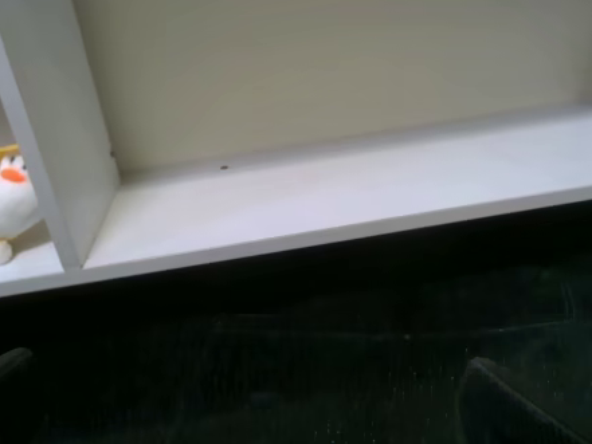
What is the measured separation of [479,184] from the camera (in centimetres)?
35.6

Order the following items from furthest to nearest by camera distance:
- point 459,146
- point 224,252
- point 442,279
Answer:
point 459,146
point 442,279
point 224,252

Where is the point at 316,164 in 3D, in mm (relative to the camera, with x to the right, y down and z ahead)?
(18, -54, 415)

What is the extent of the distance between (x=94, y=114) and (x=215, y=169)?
0.395 feet

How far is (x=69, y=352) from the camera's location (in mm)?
330

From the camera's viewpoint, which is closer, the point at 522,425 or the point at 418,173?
the point at 522,425

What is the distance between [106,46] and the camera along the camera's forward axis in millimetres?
380

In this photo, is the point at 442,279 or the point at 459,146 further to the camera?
the point at 459,146

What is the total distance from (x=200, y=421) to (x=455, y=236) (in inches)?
11.06

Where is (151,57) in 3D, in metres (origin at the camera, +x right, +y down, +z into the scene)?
(-0.134, -0.152, 0.393)

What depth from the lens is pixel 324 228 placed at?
1.025 feet

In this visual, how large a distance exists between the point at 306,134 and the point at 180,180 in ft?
0.462

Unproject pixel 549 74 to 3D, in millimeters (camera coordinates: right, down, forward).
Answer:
(267, -157, 492)

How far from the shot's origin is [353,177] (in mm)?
384

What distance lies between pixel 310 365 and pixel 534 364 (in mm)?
143

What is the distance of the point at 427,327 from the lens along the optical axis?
1.077ft

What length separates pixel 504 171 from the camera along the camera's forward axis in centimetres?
37.3

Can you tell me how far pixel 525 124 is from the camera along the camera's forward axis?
0.466 meters

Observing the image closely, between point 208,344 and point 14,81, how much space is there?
219 millimetres

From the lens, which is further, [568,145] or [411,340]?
[568,145]

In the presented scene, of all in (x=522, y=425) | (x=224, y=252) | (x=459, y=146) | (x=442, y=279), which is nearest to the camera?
(x=522, y=425)

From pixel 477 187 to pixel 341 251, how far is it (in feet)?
0.421

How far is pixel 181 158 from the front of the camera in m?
0.444
